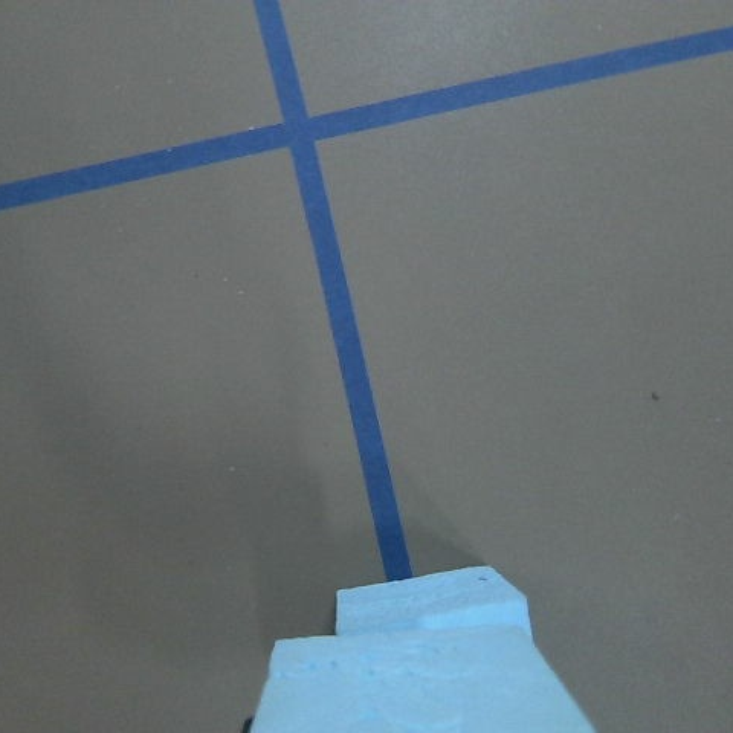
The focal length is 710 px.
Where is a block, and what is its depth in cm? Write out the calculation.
Position in the image: (478, 678)
Endpoints: (269, 678), (556, 678)
Apparent size = 556 - 269 = 287 px
Real size ≈ 5.9 cm
Distance from the camera = focal length * real size / apparent size = 710 * 5.9 / 287 = 14.6 cm
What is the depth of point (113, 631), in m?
0.264
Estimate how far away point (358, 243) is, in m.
0.281
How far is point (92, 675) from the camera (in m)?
0.263
